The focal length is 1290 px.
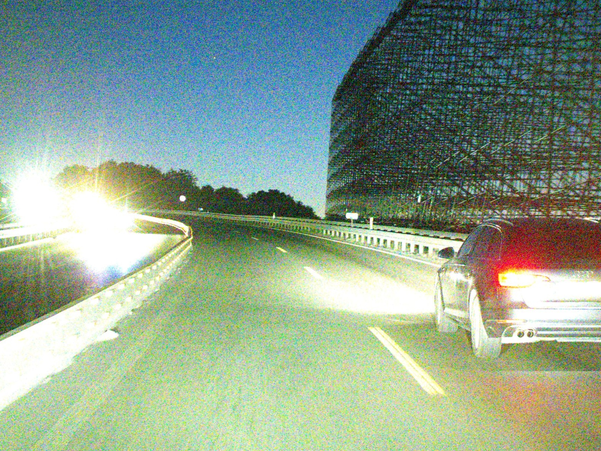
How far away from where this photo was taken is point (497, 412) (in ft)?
32.3

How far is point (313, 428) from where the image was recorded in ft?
29.4

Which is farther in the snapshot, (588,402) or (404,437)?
(588,402)

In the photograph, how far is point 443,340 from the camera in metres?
15.0

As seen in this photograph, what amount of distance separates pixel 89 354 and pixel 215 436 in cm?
488

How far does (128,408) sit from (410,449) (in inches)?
104

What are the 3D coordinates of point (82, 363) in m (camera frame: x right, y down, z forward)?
(-2.14, 1.34, 12.69)

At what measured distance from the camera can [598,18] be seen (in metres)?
45.4

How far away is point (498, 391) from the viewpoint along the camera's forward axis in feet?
35.9

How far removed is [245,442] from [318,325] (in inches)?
329

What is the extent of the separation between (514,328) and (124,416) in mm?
3849

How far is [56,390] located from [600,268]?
15.8ft

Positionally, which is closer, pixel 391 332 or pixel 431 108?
pixel 391 332

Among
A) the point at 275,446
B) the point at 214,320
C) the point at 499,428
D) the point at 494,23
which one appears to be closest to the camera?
the point at 275,446

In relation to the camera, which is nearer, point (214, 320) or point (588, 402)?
point (588, 402)

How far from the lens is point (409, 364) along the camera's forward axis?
41.9 ft

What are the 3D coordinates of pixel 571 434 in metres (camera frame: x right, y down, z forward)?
(1.85, 1.42, 8.83)

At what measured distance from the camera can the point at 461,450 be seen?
8275 millimetres

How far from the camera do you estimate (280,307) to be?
1999 centimetres

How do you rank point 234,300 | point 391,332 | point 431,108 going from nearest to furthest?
1. point 391,332
2. point 234,300
3. point 431,108

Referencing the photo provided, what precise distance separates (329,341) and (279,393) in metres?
4.15

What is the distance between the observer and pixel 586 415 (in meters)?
9.75

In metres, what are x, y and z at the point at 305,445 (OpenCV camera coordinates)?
(0.03, 1.41, 8.33)
